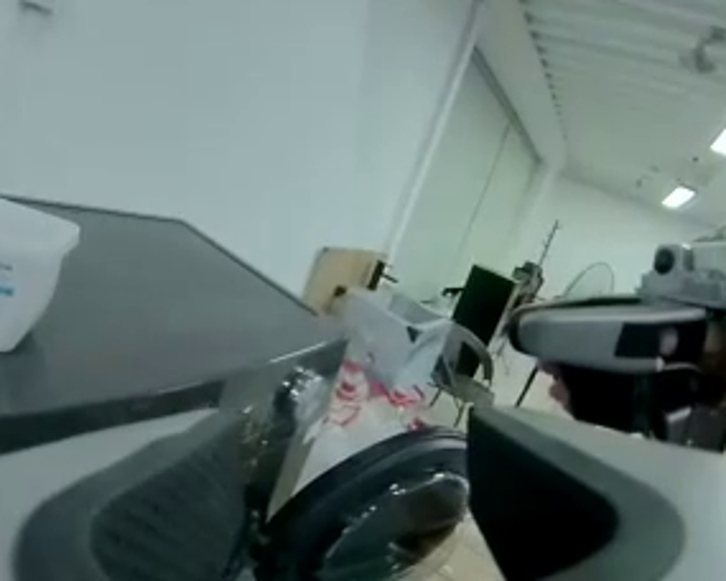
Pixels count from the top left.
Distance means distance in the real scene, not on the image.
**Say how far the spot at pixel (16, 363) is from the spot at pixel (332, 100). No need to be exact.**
About 1.4 m, straight-line.

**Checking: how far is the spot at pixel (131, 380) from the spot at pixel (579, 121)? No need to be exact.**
Around 4.6 m.

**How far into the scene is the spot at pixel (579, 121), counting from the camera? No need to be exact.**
The camera is 3.6 m from the spot at pixel (579, 121).

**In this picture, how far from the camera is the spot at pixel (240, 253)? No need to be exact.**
1.4 m from the camera.

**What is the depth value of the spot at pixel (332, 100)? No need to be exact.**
Looks like 1.4 m.

